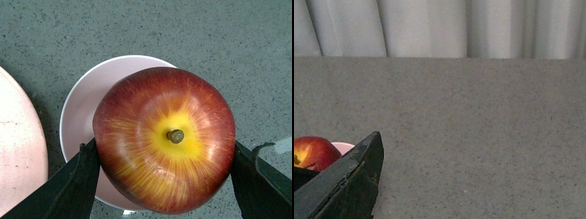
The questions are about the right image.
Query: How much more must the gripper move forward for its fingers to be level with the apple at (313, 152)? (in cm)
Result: 19.7 centimetres more.
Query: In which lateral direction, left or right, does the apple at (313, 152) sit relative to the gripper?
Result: I'd say left.
